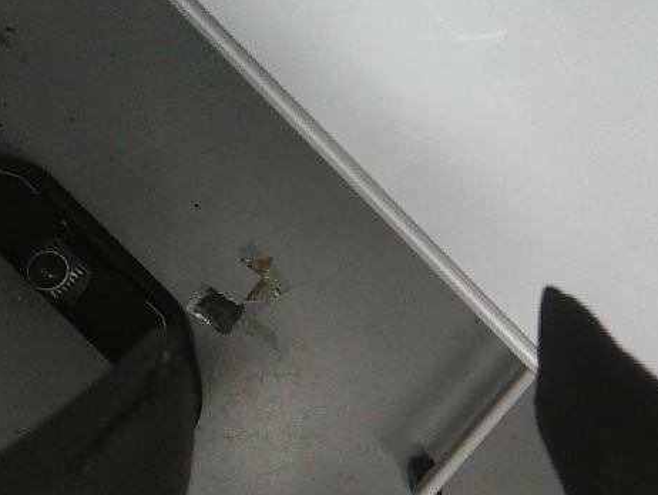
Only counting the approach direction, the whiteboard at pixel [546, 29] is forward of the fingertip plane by 23.4 centimeters.
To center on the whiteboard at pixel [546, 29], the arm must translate right.
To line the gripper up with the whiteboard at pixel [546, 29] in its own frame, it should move 8.4 centimeters right and 2.3 centimeters up.
